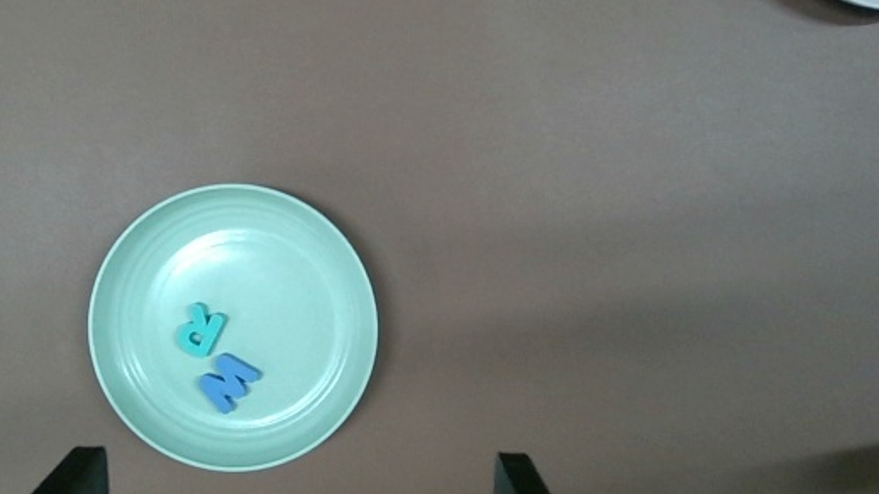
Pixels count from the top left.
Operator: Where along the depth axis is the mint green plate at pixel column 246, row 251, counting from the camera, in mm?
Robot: 469 mm
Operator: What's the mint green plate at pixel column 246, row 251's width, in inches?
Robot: 7.8 in
